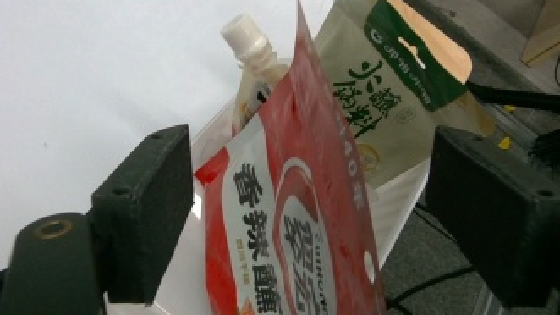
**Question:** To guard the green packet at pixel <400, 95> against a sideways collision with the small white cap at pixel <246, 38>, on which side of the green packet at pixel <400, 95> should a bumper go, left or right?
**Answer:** left

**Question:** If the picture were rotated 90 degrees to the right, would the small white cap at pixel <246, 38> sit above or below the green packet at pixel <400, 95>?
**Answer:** above

